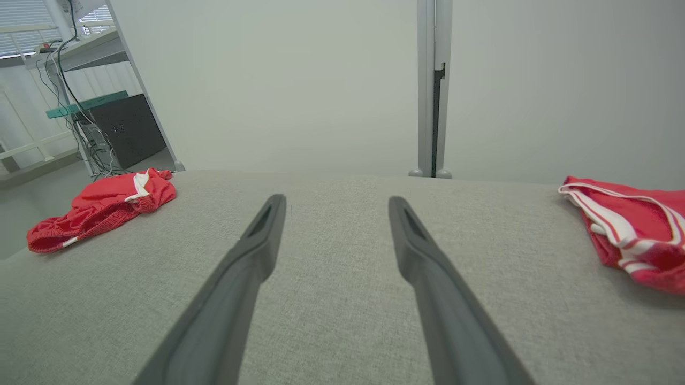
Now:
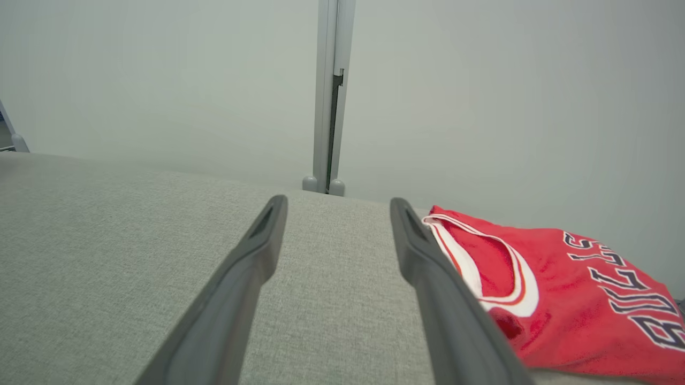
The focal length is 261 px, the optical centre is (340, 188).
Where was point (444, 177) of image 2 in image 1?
[564, 155]
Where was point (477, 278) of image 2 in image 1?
[632, 230]
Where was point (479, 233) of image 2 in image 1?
[624, 196]
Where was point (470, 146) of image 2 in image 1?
[593, 118]
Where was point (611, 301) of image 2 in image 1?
out of view
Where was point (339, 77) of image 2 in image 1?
[440, 71]
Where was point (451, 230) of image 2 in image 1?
[593, 195]
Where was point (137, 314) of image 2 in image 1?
[342, 262]
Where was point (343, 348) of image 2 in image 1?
[511, 286]
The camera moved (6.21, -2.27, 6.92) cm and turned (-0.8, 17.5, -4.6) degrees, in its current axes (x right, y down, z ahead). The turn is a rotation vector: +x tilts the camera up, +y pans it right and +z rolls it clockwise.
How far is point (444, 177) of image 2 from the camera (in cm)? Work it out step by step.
In image 1: (564, 155)
Lens distortion: small
Corrected for the turn = (564, 155) rotated by (0.8, -17.5, 4.6) degrees = (453, 169)
Parallax in x = 453 - 444 = 9 px, too small to triangulate
Depth by eye ≈ 60.3 cm
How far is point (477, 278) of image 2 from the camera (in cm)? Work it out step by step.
In image 1: (632, 230)
Lens distortion: too large to triangulate
Depth by eye ≈ 21.0 cm
